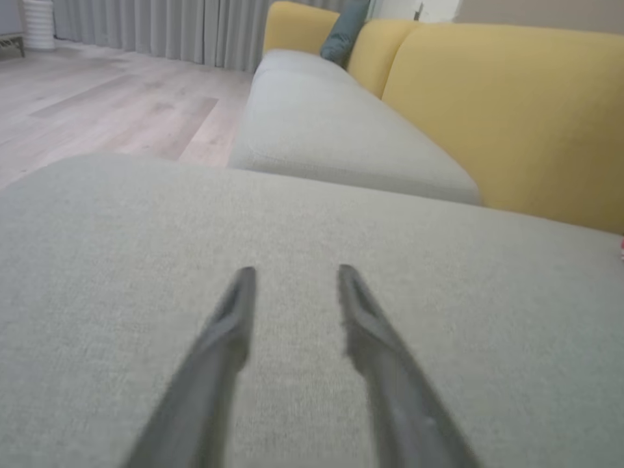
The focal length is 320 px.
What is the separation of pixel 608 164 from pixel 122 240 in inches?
32.64

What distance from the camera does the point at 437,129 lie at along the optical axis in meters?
1.047

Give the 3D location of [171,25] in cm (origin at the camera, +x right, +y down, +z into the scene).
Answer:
(-142.0, -211.5, 316.4)

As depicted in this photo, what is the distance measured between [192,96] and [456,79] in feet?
5.969

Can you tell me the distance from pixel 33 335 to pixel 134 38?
3993 millimetres

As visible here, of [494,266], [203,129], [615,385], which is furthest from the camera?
[203,129]

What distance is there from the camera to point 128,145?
131.5 cm

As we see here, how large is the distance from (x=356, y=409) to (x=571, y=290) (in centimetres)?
28.8

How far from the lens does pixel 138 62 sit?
2826 millimetres

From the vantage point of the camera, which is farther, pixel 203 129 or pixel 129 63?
pixel 129 63

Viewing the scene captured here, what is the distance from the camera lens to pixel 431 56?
1174 millimetres

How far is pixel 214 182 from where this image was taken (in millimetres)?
395

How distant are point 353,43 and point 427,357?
8.070 ft

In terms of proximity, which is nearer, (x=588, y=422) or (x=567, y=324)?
(x=588, y=422)

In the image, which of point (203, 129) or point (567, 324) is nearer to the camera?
point (567, 324)

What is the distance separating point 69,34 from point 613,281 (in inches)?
173.64

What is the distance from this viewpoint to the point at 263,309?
0.232 meters

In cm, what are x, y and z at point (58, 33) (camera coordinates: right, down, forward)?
(-255.6, -203.8, 304.4)

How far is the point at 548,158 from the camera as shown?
64.5 centimetres

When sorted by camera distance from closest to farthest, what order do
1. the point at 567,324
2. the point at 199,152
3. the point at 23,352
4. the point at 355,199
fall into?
the point at 23,352 → the point at 567,324 → the point at 355,199 → the point at 199,152

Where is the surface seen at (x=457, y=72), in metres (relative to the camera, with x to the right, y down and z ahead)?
(0.441, -0.490, 0.989)

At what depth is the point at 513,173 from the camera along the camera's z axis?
0.710m

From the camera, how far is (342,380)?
20.0 centimetres
